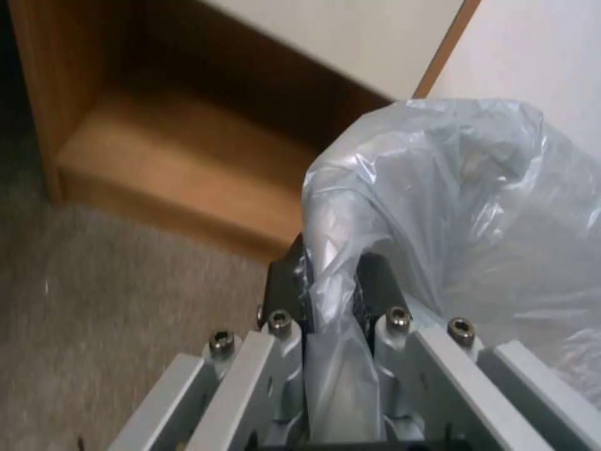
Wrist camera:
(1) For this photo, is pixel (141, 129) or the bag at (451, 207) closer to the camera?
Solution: Looking at pixel (141, 129) and the bag at (451, 207), the camera sits closer to the bag at (451, 207).
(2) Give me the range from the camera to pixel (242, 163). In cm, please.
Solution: In this image, the depth of pixel (242, 163) is roughly 50.5 centimeters.
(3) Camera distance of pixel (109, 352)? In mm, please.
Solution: Pixel (109, 352) has a depth from the camera of 376 millimeters.
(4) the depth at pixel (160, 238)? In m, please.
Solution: The range from the camera to pixel (160, 238) is 0.470 meters.
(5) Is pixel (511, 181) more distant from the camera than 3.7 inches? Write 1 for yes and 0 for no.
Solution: 1
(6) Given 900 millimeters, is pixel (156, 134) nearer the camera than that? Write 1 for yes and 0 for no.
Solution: 1
